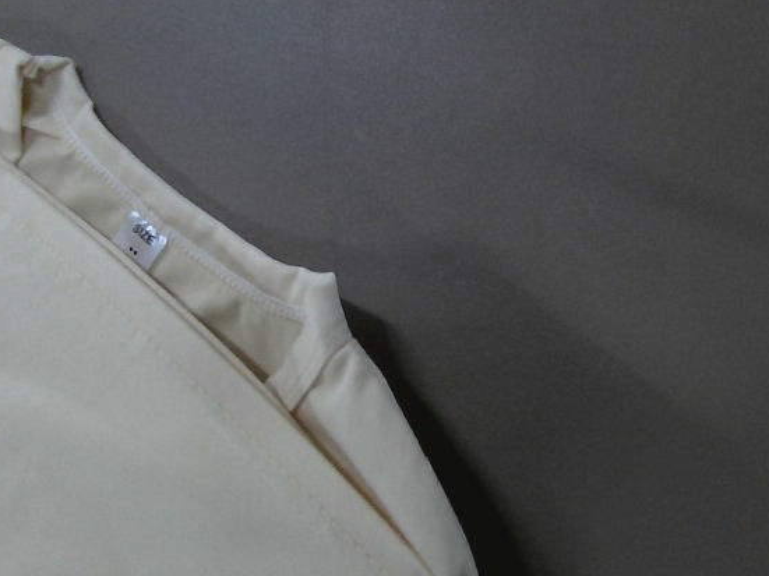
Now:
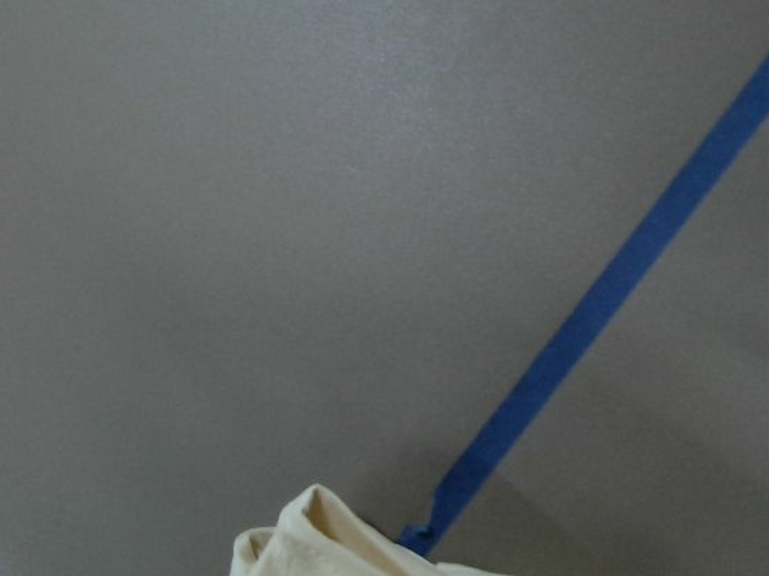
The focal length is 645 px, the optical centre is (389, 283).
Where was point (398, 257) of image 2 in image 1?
out of view
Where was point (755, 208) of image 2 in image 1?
out of view
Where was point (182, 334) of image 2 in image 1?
out of view
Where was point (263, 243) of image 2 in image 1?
out of view
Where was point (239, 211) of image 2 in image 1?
out of view
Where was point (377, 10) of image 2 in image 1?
out of view
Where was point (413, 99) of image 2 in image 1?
out of view
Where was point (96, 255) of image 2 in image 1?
out of view
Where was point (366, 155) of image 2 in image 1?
out of view
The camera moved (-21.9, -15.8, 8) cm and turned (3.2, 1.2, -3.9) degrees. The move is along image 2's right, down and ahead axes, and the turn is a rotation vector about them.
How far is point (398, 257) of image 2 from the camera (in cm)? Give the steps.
Match in image 1: out of view, so can't triangulate
Depth by eye ≈ 21.0 cm
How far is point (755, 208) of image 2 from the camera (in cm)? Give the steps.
Match in image 1: out of view, so can't triangulate
Depth by eye ≈ 18.1 cm
